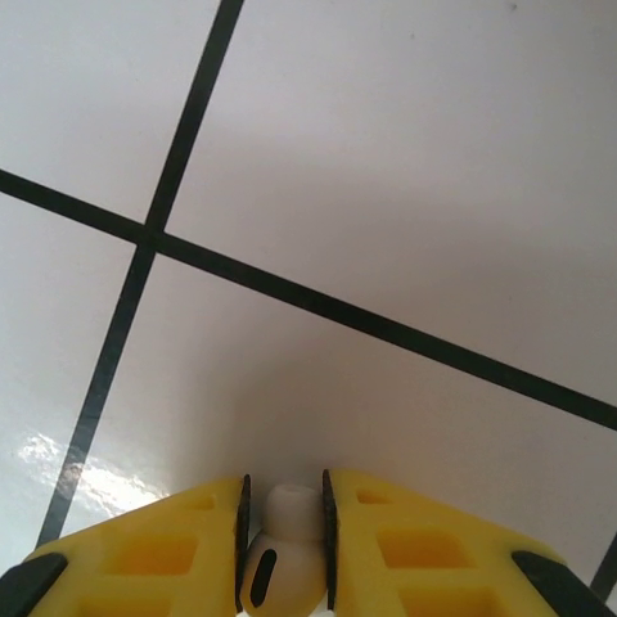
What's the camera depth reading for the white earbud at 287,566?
8.6 centimetres
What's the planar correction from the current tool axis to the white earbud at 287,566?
right by 0.0 centimetres and down by 0.5 centimetres
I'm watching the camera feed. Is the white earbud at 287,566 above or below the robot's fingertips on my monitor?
below
